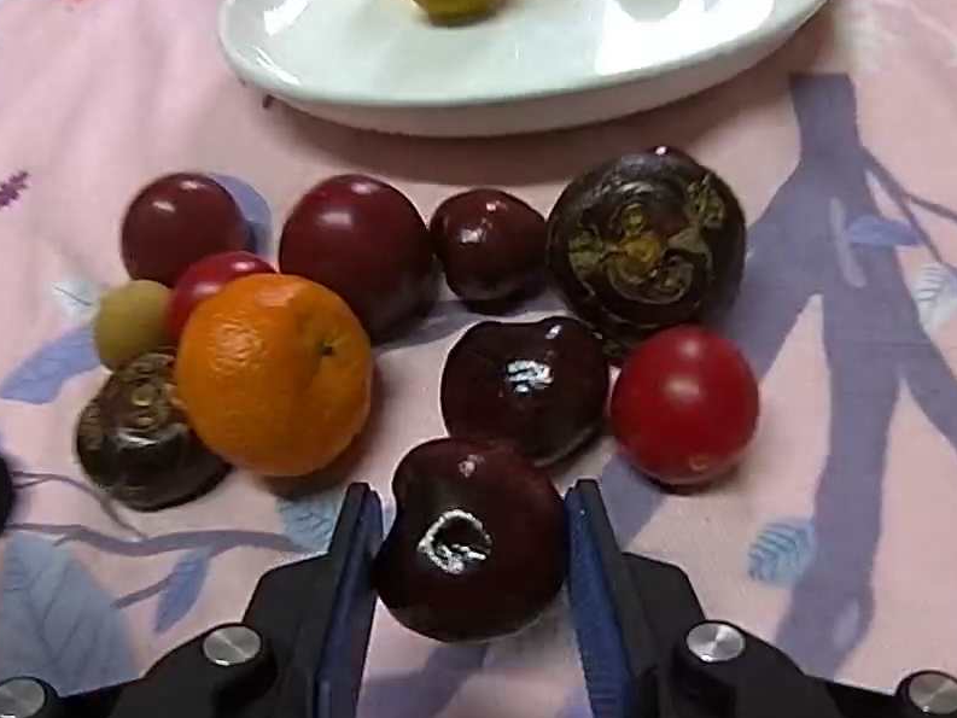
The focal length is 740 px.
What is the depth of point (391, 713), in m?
0.13
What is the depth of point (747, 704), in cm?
6.5
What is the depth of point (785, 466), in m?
0.15
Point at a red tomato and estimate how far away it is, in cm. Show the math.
Pixel: (686, 404)
Endpoints: (649, 478), (720, 336)
Span in the image = sqrt((720 - 649)^2 + (478 - 336)^2) = 159 px
Actual span: about 3.2 cm
Depth = focal length * actual span / span in the image = 740 * 3.2 / 159 = 14.9 cm
